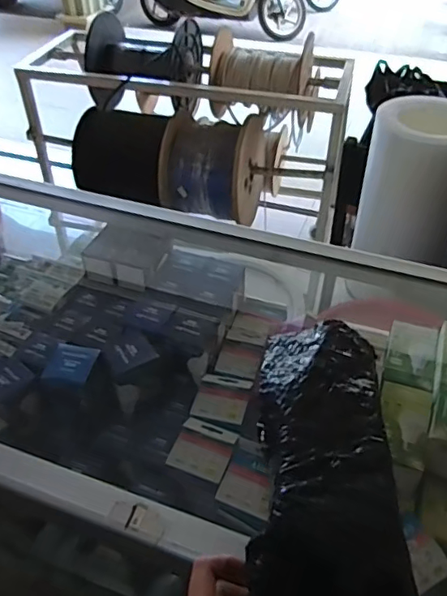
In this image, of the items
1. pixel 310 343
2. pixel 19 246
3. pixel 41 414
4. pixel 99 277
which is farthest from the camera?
pixel 19 246

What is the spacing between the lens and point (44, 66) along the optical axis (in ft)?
5.780

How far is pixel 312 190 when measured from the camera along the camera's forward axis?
2439mm

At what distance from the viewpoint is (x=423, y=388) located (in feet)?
1.969

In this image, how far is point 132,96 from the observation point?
204.9cm

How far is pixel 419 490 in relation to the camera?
0.556m

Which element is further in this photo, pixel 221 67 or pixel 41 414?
pixel 221 67

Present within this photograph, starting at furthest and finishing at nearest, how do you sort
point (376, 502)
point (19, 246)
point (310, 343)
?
point (19, 246) > point (310, 343) > point (376, 502)

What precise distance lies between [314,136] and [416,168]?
1.257 metres

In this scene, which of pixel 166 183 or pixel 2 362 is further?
pixel 166 183

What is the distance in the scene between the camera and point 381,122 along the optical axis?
107.1cm

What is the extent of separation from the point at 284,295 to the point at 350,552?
799 mm

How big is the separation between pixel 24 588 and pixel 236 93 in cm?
149.2

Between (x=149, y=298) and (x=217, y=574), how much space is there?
38.1cm

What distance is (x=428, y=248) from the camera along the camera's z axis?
3.505 feet

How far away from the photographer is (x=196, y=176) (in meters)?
1.604

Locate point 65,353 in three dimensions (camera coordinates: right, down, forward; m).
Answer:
(-0.177, 0.062, 0.602)

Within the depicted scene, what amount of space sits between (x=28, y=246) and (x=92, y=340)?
326 millimetres

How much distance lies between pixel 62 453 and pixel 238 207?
1.092 metres

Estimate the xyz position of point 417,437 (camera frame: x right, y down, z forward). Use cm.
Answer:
(19.8, 14.2, 54.8)

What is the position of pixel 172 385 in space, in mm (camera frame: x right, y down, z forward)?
(-64, 109, 673)

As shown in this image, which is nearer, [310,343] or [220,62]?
[310,343]

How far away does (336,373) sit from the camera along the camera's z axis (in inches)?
16.21
